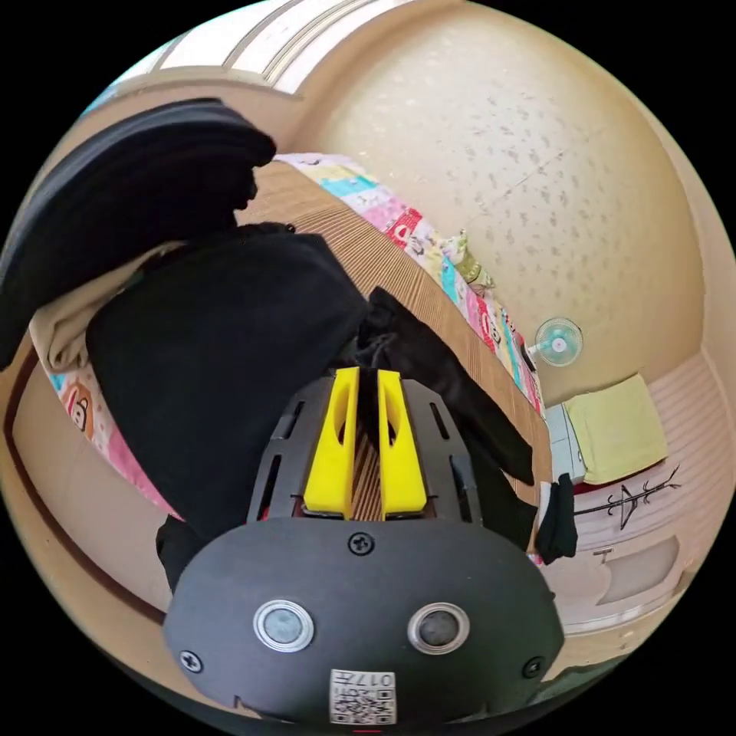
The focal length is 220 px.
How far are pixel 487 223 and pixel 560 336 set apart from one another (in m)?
1.035

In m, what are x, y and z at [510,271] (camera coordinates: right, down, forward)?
(1.105, -0.828, 1.397)

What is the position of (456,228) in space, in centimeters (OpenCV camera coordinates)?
(63.3, -109.7, 131.5)

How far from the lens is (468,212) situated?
3.959 feet

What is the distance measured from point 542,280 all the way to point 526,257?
24.8 centimetres

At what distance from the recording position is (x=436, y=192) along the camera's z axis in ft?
3.855

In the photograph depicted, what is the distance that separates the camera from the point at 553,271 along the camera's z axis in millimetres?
1234

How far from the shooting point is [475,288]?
4.384 feet

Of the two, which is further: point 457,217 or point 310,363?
point 457,217

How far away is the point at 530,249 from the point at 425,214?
841 millimetres

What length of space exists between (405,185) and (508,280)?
1095mm

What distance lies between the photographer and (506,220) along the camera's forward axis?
3.743ft

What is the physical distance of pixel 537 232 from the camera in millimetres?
1095

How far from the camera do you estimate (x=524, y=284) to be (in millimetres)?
1418

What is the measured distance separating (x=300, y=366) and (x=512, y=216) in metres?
1.807

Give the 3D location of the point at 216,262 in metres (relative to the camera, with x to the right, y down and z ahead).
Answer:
(-0.172, -0.127, 0.186)

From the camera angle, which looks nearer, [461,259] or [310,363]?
[310,363]

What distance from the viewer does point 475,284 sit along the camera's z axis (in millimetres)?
1308

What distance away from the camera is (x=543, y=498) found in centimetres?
80.8

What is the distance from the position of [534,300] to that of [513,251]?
1.598 ft
